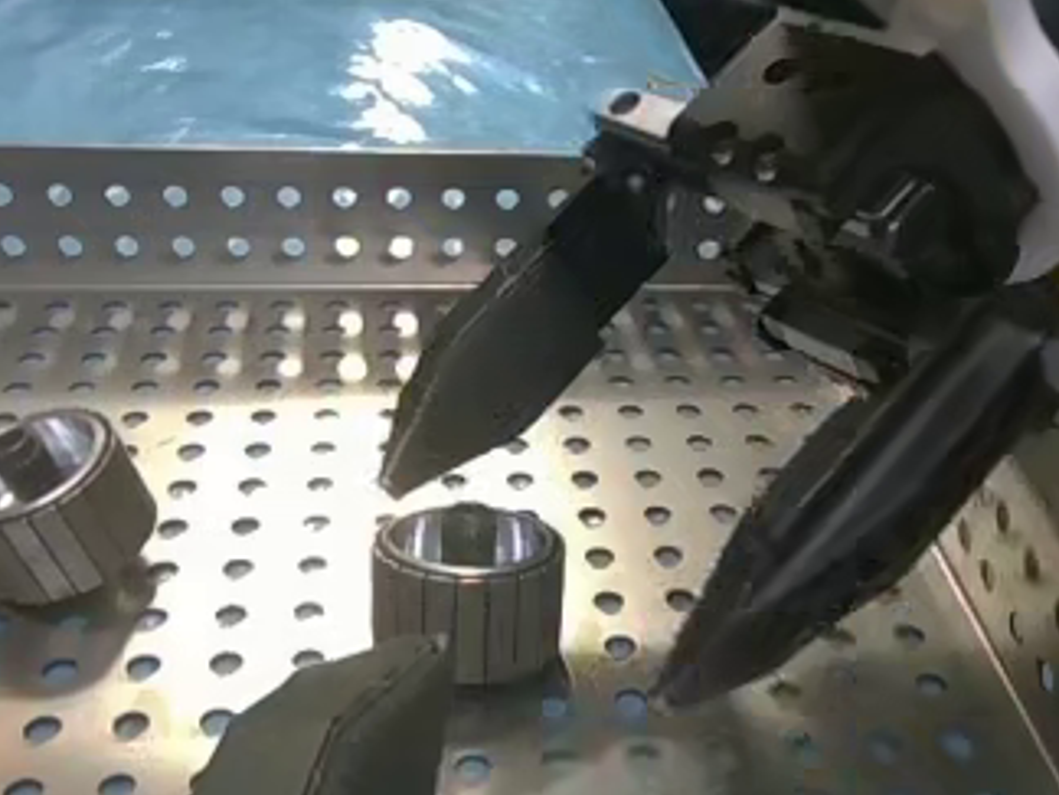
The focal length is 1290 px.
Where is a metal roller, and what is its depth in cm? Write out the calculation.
Location: (469, 574)
Edge pixels: (374, 595), (563, 595)
Span in pixels = 563 − 374 = 189 px
Physical span ≈ 3.4 cm
Depth = focal length × physical span ÷ span in pixels = 1290 × 3.4 ÷ 189 = 23.2 cm
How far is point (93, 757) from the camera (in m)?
0.22
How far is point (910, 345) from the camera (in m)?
0.22
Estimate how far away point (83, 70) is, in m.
0.47
